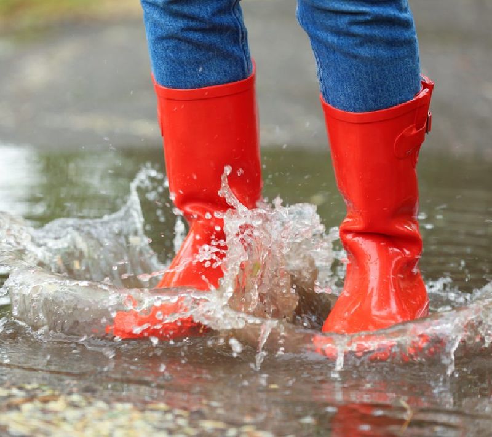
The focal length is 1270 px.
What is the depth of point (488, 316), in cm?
155.2
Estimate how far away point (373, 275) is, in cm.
163.4
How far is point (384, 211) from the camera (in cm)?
162.8
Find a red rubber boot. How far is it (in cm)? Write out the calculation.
Location: (197, 186)
Opposite edges: (166, 337), (225, 85)
Size in the image = √((225 − 166)² + (337 − 85)²) = 259 px
Actual size ≈ 35.0 cm
Distance = focal length × actual size / size in the image = 1270 × 35.0 / 259 = 171.6 cm
